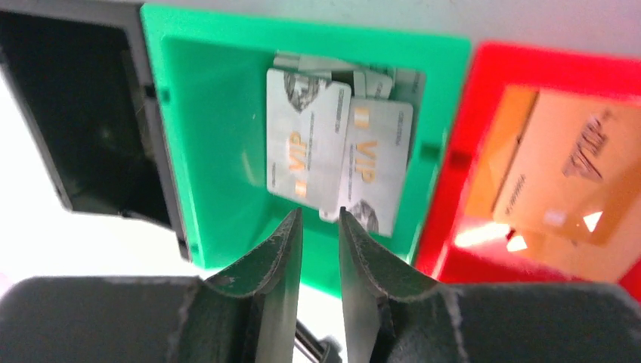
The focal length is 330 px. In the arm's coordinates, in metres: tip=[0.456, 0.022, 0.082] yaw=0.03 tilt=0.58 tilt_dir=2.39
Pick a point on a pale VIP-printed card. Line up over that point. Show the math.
Pale VIP-printed card: at (308, 100)
Where the gripper would land: (361, 167)
Offset right in the image ≈ -0.035 m
Offset up in the image ≈ 0.036 m
Image right, in the arm's axes = (cos(yaw), sin(yaw)) = (cos(0.03), sin(0.03)) = (1.000, 0.030)
Image up, in the arm's axes = (-sin(yaw), cos(yaw)) = (-0.030, 1.000)
Move = offset right × image right + offset up × image up = -0.035 × (1.000, 0.030) + 0.036 × (-0.030, 1.000) = (-0.036, 0.035) m
Goal = tip + move = (0.456, 0.022) + (-0.036, 0.035) = (0.420, 0.057) m
Length of the move = √((-0.036)² + 0.035²) = 0.050 m
Already lined up (within 0.02 m)? 0.050 ≥ 0.02, so no
